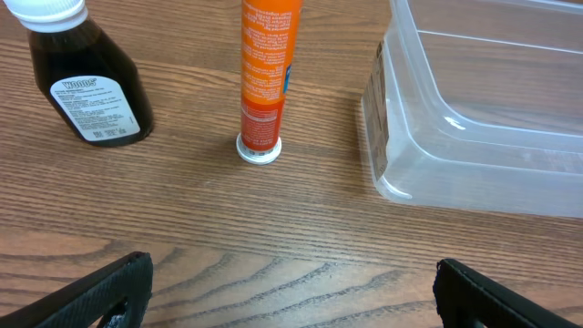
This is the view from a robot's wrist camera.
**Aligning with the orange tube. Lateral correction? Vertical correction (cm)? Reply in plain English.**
The move is 1.4cm to the left and 4.3cm up.

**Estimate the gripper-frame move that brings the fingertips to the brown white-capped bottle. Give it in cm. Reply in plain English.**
Go 11.4cm to the left, 4.0cm up and 9.4cm forward.

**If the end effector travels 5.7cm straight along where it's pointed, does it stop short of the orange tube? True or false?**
True.

